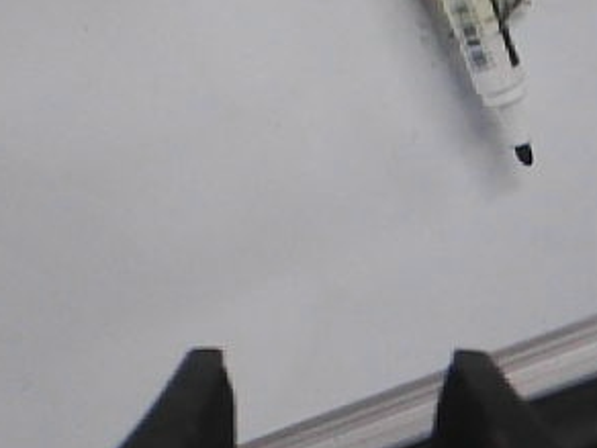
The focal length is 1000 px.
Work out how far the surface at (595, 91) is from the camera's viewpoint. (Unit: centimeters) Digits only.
30.6
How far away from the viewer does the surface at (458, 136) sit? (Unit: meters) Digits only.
0.309
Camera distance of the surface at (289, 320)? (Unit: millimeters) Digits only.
328
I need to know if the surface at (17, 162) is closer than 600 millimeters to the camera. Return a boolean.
True
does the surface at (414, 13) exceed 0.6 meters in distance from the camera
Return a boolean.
False
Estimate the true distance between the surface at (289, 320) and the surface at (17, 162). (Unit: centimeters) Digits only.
9.8
